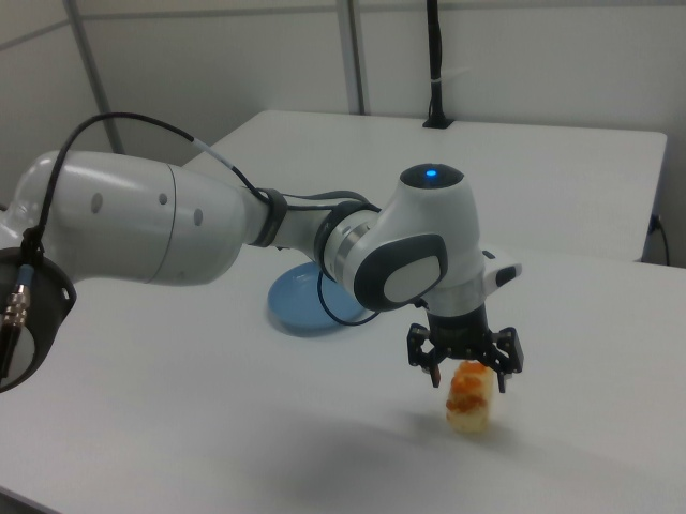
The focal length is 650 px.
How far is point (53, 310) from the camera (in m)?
0.490
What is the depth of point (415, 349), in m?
0.881
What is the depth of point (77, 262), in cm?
52.2
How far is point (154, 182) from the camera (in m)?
0.543
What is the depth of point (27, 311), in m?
0.468
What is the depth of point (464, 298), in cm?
76.4
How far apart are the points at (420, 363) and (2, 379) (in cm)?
56.1
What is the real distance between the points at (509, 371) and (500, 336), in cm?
5.9
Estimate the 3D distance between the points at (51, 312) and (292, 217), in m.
0.310
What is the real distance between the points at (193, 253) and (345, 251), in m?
0.197
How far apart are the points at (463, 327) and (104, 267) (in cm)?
43.9
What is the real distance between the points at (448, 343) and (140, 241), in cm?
43.0
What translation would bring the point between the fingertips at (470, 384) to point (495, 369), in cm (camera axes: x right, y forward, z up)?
2.4, -5.3, 3.0
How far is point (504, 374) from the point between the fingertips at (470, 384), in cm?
6.8
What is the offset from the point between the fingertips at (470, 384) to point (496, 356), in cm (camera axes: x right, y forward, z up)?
2.8, -4.1, 4.7
